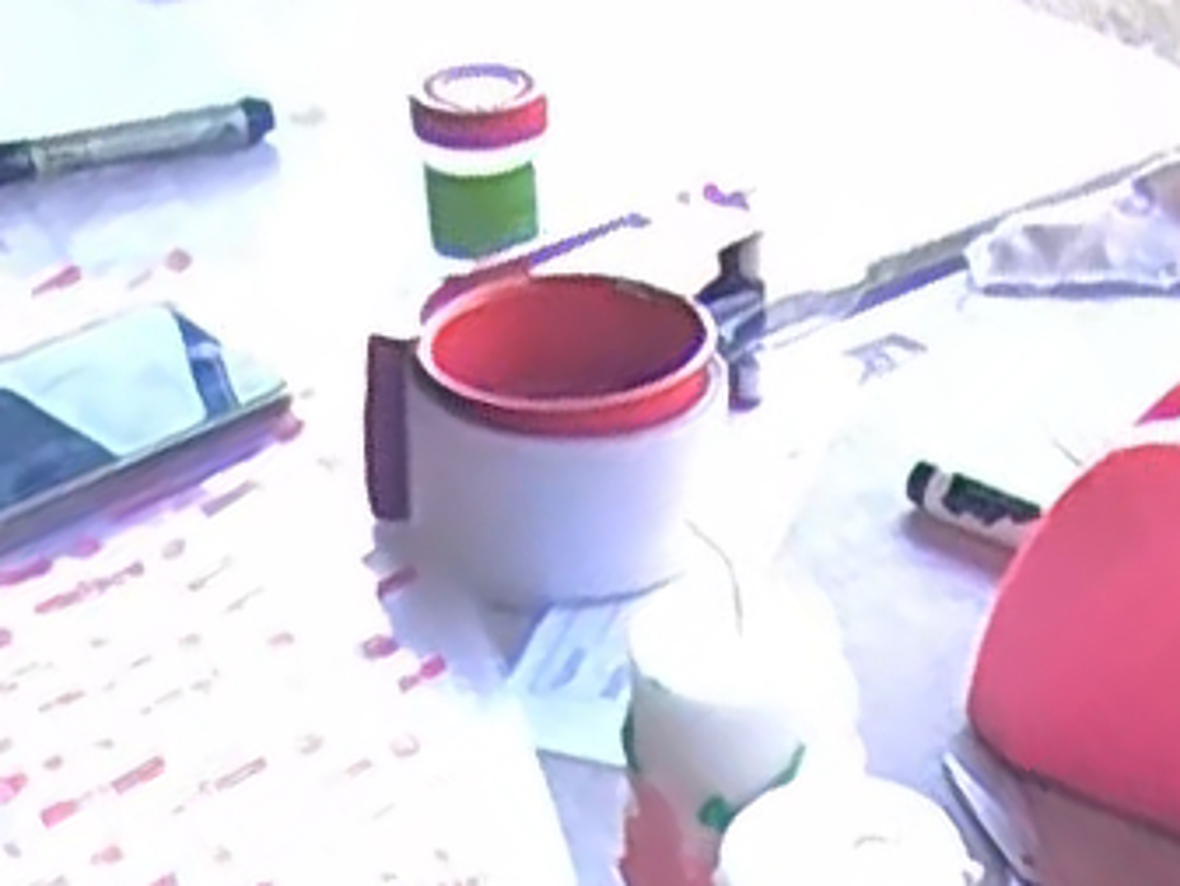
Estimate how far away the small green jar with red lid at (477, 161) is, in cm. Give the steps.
Edge pixels: (477, 62), (477, 259)
Real size ≈ 6.3 cm
Apparent size = 259 - 62 = 197 px
Focal length ≈ 2090 px
Distance from the camera = focal length × real size / apparent size = 2090 × 6.3 / 197 = 66.8 cm
